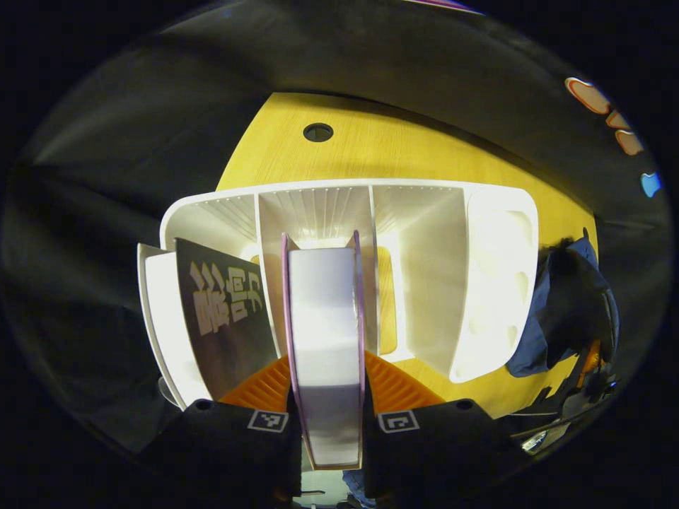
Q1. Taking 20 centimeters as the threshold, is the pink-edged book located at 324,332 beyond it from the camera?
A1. no

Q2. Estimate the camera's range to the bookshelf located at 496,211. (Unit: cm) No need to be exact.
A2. Roughly 17 centimeters from the viewpoint.

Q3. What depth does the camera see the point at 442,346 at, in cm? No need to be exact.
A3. Around 21 centimeters.

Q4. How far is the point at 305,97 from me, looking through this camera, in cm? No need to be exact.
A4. About 35 centimeters from the camera.

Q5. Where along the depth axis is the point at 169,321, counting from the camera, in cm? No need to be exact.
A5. Somewhere near 9 centimeters.

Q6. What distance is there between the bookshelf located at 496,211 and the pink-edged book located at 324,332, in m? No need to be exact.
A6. Looks like 0.19 meters.

